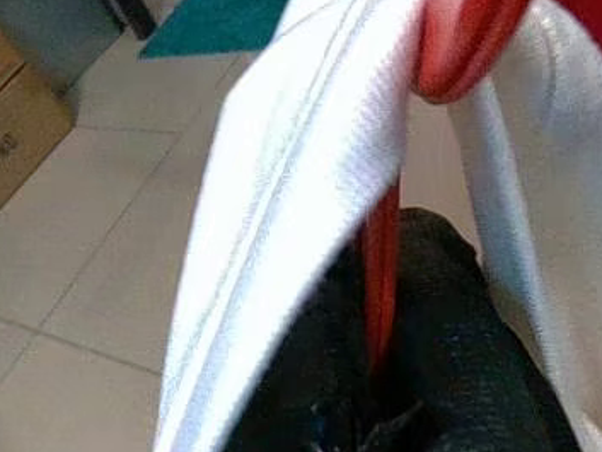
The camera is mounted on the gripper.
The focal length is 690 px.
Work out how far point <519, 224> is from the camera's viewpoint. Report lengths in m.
about 0.079 m

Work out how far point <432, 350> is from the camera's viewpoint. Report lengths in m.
about 0.065 m

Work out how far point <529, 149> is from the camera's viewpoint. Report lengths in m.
about 0.081 m

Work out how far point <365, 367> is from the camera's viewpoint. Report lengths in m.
about 0.065 m

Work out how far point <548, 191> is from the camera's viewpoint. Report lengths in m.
about 0.085 m

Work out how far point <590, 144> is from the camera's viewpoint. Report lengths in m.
about 0.083 m

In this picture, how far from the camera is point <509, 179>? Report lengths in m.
about 0.077 m

